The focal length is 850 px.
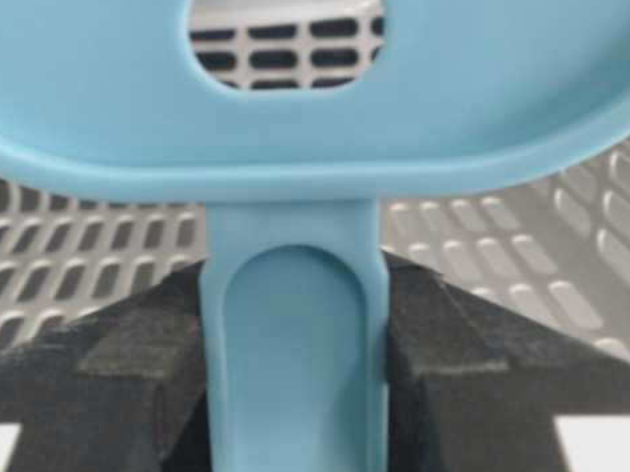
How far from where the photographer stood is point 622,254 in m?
0.308

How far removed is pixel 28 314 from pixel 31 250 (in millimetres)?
49

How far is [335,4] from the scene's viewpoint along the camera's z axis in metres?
0.315

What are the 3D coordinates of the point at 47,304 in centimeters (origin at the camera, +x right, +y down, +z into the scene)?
(-10.1, 2.6, 32.2)

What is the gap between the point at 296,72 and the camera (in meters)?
0.383

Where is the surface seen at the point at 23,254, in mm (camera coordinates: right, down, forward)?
(-122, 8, 355)

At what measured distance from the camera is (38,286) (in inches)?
13.24

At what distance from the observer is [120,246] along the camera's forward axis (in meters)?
0.360

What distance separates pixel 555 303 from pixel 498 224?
0.188 ft

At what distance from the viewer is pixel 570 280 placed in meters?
0.324

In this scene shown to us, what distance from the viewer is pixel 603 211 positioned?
313 mm

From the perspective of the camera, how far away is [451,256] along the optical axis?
0.348 meters

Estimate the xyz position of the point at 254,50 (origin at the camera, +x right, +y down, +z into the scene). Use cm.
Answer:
(-2.7, -8.2, 37.5)

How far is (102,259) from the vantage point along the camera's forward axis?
350mm

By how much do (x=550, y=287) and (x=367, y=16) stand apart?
0.143 m
